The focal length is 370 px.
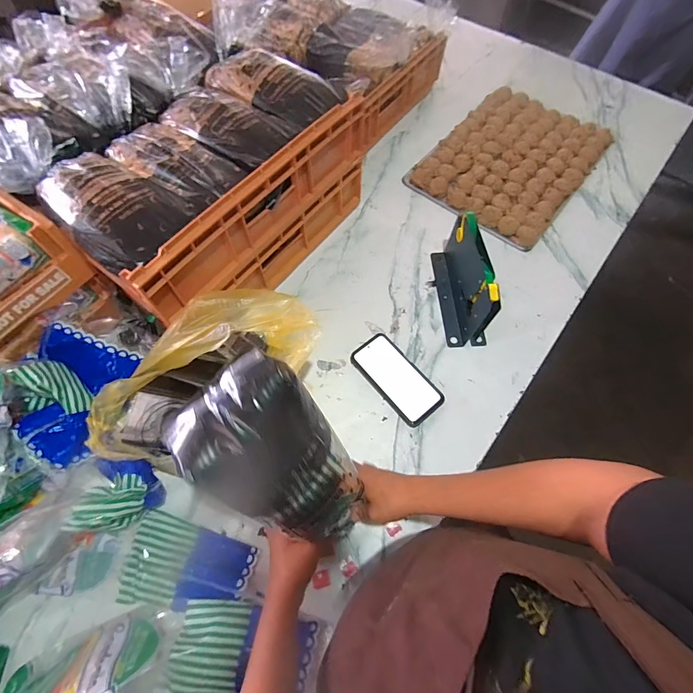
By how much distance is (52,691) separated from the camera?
415 millimetres

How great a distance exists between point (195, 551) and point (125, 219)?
0.46 meters

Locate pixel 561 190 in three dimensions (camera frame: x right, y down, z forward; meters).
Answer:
(0.484, -0.350, 0.821)

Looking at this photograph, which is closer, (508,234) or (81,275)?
(81,275)

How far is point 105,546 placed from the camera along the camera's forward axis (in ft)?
1.75

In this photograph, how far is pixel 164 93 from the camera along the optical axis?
23.76 inches

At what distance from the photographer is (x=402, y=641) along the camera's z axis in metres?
0.24

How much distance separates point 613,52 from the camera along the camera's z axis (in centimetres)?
132.2

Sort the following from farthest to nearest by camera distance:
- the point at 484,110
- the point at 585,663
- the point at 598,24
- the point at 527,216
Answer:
the point at 598,24
the point at 484,110
the point at 527,216
the point at 585,663

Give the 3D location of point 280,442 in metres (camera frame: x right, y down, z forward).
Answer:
(-0.066, 0.097, 0.369)

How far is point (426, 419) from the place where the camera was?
0.62 m

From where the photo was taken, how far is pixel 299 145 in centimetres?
55.8

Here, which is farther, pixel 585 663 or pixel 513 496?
pixel 513 496

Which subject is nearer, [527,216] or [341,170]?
[341,170]

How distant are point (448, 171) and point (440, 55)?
344 millimetres

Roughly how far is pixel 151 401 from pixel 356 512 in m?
0.35

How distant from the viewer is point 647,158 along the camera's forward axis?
0.89 metres

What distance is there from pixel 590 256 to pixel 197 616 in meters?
0.97

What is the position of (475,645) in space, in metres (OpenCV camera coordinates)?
(0.073, 0.170, 0.207)

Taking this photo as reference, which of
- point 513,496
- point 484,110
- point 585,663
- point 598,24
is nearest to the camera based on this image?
point 585,663

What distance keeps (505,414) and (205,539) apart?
0.51m

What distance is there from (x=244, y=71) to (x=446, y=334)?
0.57 metres

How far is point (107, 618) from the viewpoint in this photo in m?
0.50
